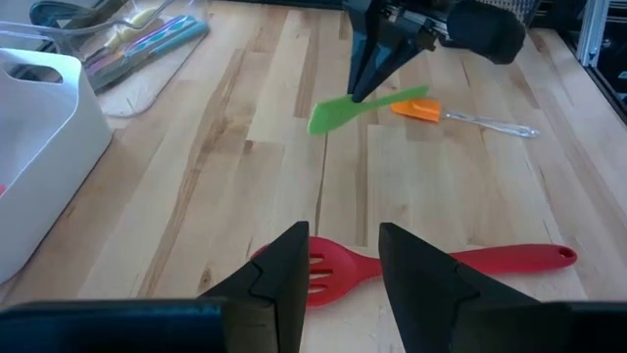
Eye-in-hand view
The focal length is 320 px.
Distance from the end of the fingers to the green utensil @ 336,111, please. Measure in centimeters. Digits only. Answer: 19.1
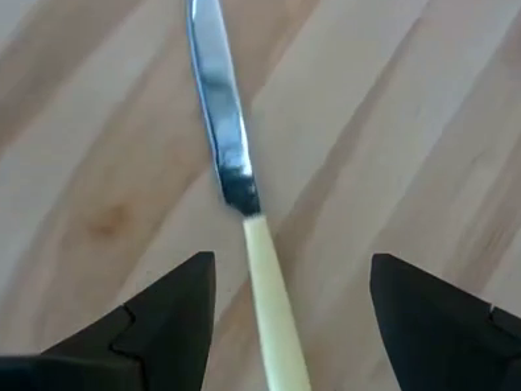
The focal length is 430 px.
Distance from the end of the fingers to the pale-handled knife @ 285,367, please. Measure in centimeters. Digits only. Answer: 11.2
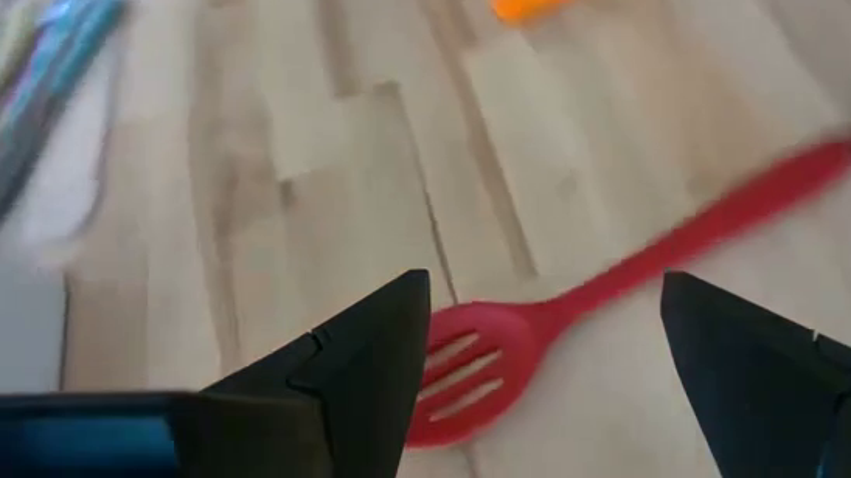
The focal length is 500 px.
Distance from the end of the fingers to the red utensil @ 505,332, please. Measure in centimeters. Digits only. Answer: 13.0
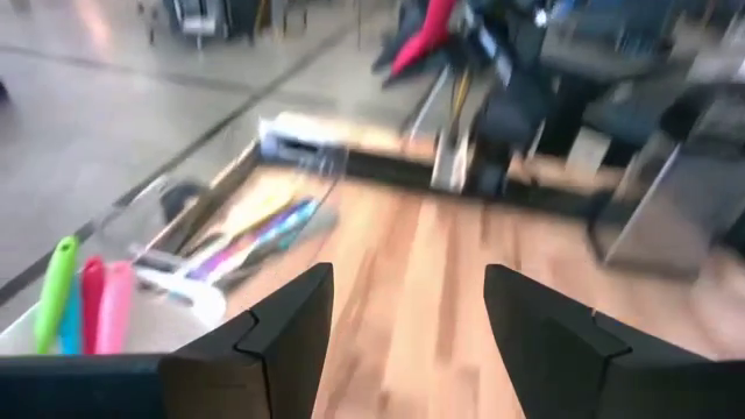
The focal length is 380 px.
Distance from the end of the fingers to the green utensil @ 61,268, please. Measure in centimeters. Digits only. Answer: 31.0
